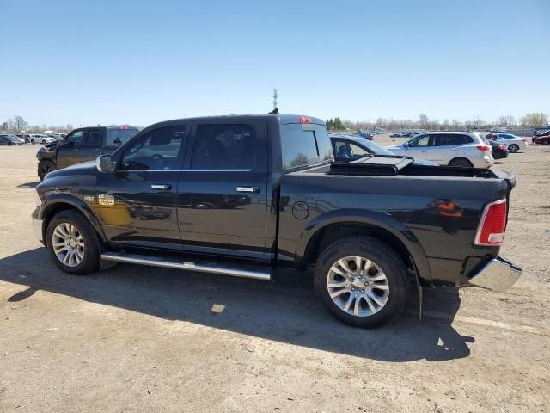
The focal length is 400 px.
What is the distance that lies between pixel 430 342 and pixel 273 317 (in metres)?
1.44

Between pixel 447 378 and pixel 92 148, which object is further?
pixel 92 148

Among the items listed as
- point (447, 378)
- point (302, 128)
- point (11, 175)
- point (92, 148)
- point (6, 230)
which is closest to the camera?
point (447, 378)

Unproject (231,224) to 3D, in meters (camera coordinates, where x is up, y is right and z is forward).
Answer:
(-0.18, -0.44, 4.07)

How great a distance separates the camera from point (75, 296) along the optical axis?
4445mm

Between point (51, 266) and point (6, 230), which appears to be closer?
point (51, 266)

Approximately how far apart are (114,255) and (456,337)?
3742 millimetres

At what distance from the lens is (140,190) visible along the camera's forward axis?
4.50 meters

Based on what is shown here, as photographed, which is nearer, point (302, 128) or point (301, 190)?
point (301, 190)

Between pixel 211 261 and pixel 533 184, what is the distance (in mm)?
12344

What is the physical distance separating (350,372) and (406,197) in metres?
1.47

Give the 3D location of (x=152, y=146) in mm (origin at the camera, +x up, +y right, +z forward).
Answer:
(685, -1404, 4578)

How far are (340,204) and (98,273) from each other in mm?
3370

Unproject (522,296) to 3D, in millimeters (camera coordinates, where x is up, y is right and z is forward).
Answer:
(-957, 2634, 4258)

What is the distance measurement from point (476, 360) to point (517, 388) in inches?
14.7

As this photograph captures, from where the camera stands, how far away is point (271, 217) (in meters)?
3.88

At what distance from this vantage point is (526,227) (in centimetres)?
709

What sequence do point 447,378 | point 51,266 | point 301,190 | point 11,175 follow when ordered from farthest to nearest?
point 11,175 → point 51,266 → point 301,190 → point 447,378

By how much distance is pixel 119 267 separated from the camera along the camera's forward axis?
536 centimetres

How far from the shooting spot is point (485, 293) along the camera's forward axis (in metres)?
4.40

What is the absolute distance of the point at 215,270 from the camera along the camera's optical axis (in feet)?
13.4

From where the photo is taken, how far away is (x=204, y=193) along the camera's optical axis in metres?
4.14

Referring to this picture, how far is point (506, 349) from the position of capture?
3289mm
